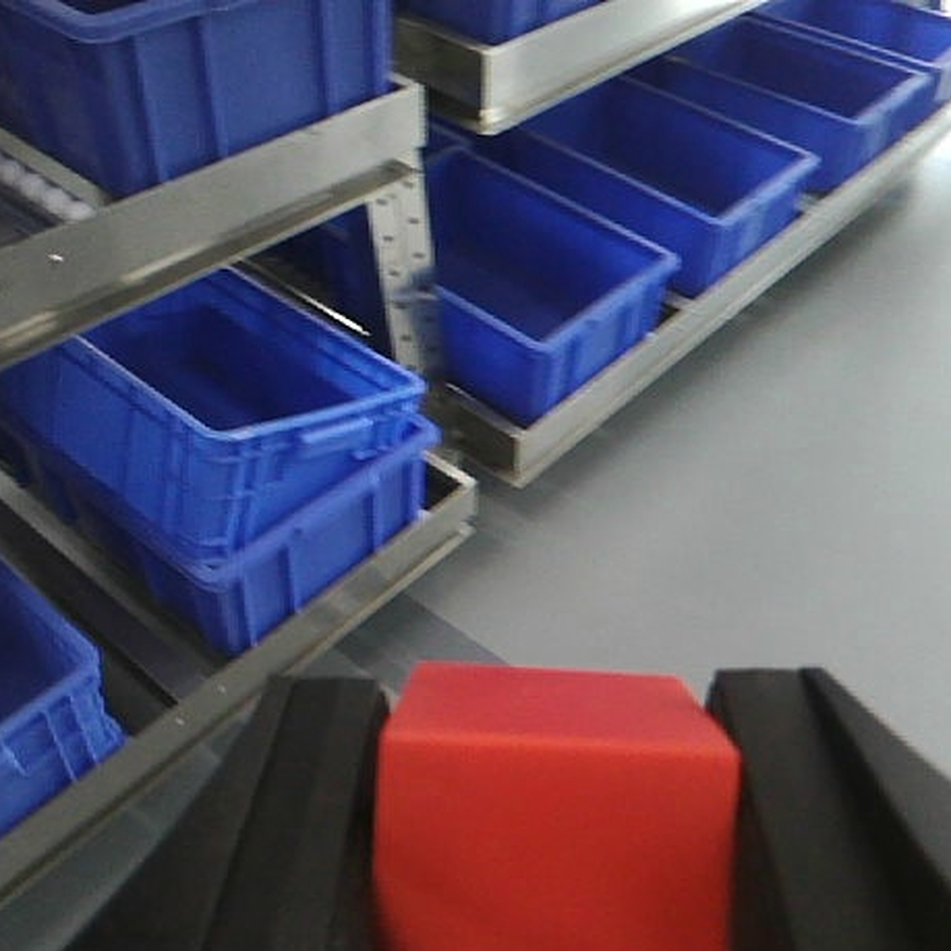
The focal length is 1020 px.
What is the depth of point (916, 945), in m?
0.076
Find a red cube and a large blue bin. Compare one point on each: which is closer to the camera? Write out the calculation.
Red cube: pixel (558, 802), depth ≈ 9.5 cm
Large blue bin: pixel (701, 185), depth ≈ 201.5 cm
Compare the depths: 9.5 < 201.5
Closer: red cube
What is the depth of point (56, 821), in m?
1.055
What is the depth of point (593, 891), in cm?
9.5
